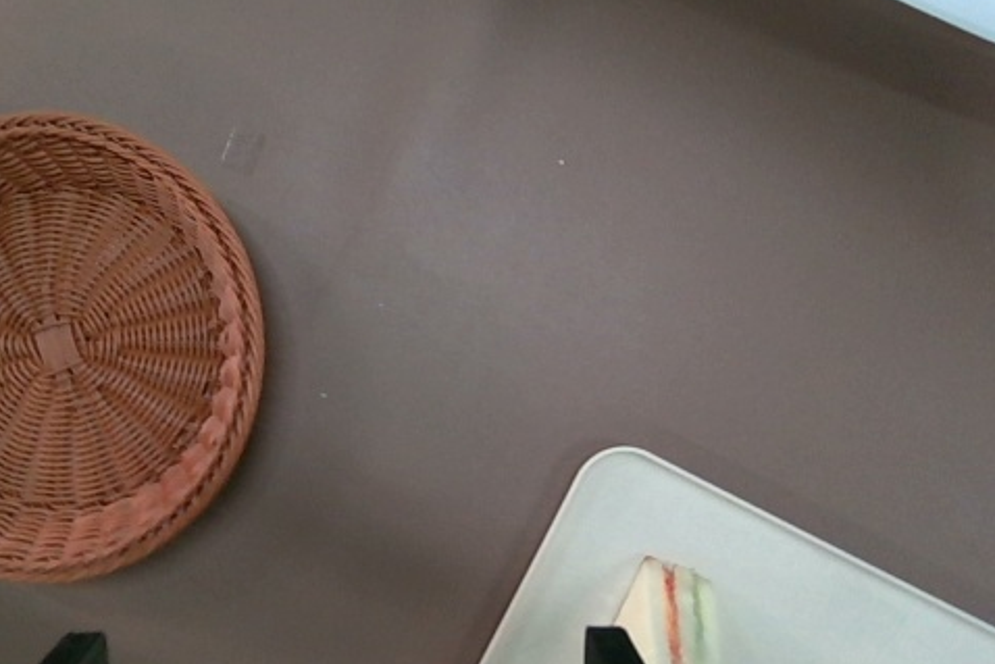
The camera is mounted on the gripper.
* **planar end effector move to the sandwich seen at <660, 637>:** right: 17.1 cm and down: 17.7 cm
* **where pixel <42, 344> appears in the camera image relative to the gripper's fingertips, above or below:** above
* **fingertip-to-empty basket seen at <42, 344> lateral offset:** left: 22.9 cm
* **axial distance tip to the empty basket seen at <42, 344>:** 38.6 cm
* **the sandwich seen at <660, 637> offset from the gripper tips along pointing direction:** 29.8 cm
